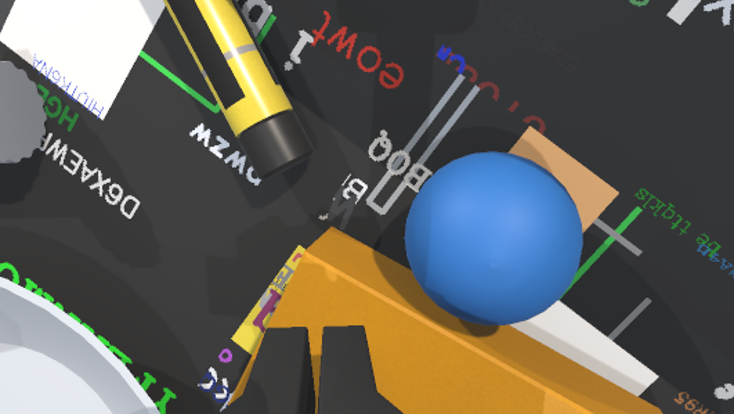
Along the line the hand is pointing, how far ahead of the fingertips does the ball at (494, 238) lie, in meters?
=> It's 0.010m.
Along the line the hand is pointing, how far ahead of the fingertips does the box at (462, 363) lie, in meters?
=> It's 0.009m.
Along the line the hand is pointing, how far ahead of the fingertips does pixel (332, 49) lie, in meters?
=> It's 0.069m.
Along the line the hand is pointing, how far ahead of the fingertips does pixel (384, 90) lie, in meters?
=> It's 0.062m.
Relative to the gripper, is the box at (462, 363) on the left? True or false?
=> False.
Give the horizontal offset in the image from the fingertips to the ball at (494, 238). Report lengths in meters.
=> It comes to 0.035m right.
